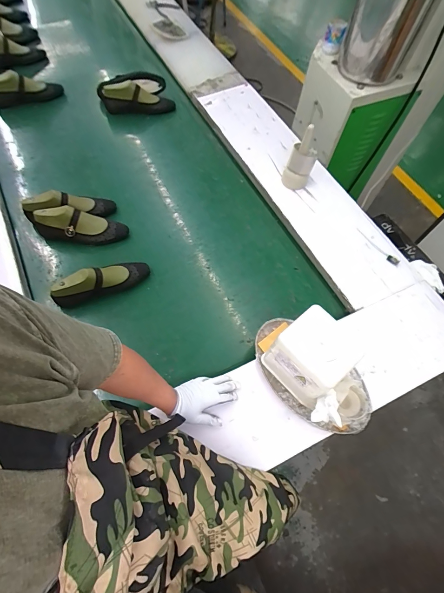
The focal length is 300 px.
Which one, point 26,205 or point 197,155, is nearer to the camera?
point 26,205

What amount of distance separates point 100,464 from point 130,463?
8.99 inches

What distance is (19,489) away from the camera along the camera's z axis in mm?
187

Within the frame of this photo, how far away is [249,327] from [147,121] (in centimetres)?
110.2

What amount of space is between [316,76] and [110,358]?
4.792 ft

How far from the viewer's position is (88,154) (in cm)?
128.8

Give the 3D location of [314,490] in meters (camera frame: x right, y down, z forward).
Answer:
(0.418, 0.883, 1.276)

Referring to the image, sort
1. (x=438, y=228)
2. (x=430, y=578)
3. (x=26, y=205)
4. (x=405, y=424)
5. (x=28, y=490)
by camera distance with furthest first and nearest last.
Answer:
(x=438, y=228) → (x=405, y=424) → (x=430, y=578) → (x=26, y=205) → (x=28, y=490)

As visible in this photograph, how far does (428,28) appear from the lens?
1.21 meters

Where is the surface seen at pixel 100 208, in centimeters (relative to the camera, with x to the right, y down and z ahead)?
(-43.0, -29.9, 106.3)

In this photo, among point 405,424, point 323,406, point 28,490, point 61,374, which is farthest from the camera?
point 405,424

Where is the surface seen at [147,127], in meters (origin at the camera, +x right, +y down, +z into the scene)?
(-0.334, -0.731, 1.395)

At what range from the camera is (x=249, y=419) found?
705mm

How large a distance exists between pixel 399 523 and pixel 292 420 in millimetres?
1029

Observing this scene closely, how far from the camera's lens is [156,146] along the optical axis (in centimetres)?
131.1

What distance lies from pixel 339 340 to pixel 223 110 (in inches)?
45.97

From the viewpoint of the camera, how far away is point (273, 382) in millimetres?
736

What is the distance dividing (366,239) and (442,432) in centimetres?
112.1

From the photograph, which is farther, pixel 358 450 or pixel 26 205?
pixel 358 450

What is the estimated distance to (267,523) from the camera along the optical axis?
522 millimetres

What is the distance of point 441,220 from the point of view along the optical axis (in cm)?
169.4

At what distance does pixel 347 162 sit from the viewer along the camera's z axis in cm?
151.6

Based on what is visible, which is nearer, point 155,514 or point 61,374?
point 61,374
